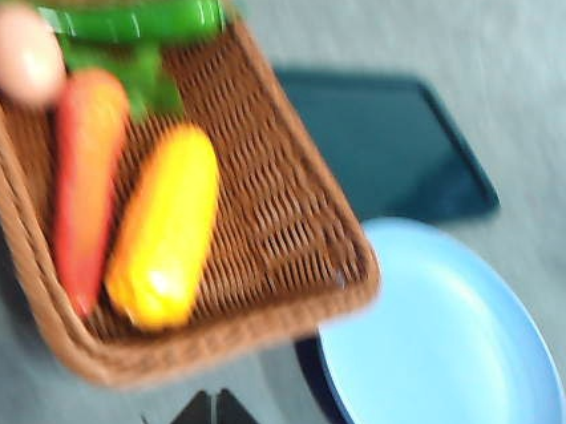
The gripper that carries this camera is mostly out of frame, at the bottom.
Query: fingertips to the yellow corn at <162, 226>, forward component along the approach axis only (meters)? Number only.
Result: 0.185
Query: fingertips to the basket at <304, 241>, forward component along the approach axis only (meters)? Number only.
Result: 0.244
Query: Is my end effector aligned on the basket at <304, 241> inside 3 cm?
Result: no
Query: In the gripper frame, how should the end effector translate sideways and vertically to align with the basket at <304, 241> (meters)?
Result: 0.054 to the right, then 0.046 down
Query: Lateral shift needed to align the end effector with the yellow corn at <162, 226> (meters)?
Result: 0.027 to the left
